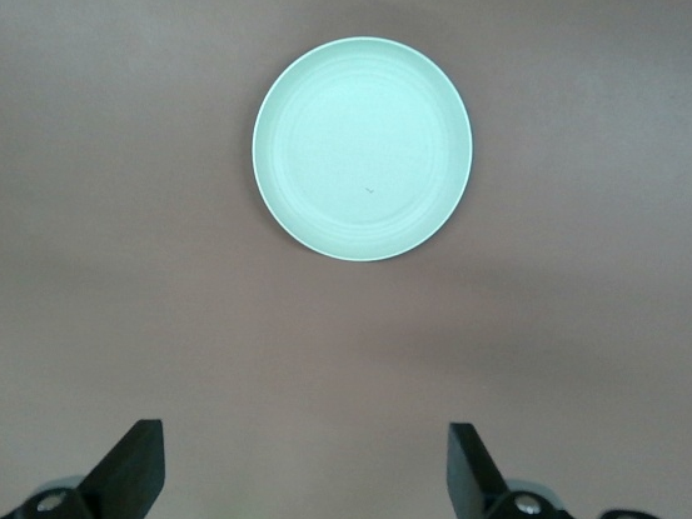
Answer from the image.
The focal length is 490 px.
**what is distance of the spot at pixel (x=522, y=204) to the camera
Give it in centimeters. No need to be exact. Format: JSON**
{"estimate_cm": 54}

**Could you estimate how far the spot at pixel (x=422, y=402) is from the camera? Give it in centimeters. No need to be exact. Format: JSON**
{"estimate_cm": 60}

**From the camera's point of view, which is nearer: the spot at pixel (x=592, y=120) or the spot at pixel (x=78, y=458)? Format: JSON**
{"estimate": "spot at pixel (x=592, y=120)"}

